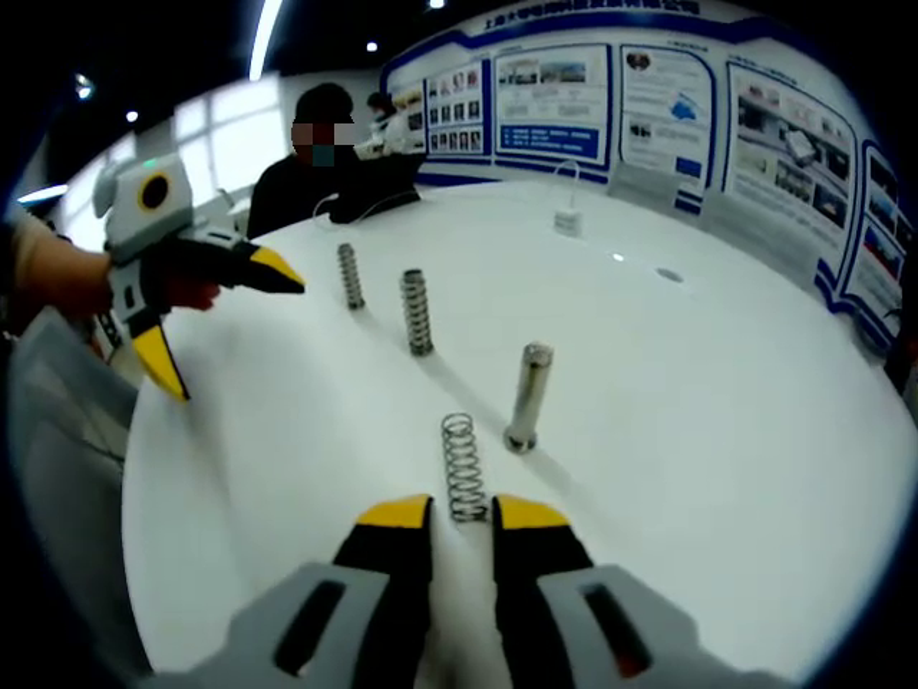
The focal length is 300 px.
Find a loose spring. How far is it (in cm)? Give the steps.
Pixel: (462, 465)
Endpoints: (444, 470), (480, 466)
Apparent span = √((480 - 444)² + (470 - 466)²) = 36 px
True span ≈ 1.7 cm
Depth = focal length × true span / apparent span = 300 × 1.7 / 36 = 14.2 cm
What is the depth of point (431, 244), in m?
0.38
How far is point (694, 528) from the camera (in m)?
0.09
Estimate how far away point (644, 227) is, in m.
0.52
